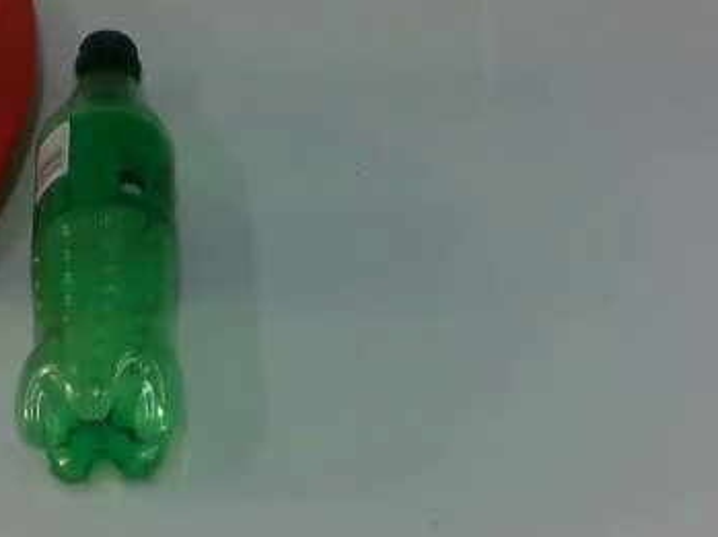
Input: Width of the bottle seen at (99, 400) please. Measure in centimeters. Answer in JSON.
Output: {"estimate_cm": 5.8}
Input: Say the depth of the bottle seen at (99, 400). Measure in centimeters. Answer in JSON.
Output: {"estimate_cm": 44.8}
